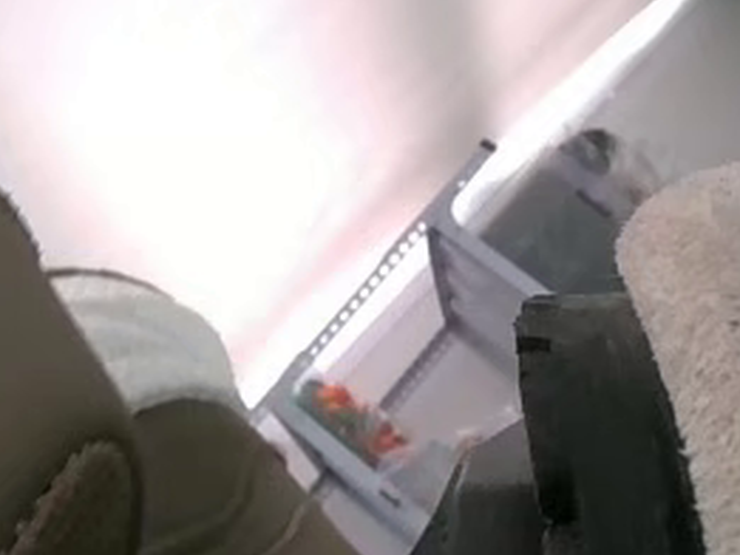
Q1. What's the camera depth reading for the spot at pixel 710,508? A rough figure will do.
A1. 0.06 metres

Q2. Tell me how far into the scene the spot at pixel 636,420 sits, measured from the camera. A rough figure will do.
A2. 0.07 metres

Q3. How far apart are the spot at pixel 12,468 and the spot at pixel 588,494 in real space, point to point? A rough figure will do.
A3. 0.04 metres

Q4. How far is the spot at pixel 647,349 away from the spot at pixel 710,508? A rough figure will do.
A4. 0.02 metres

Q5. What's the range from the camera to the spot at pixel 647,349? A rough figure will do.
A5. 0.08 metres

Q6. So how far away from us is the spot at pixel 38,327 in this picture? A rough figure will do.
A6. 0.09 metres

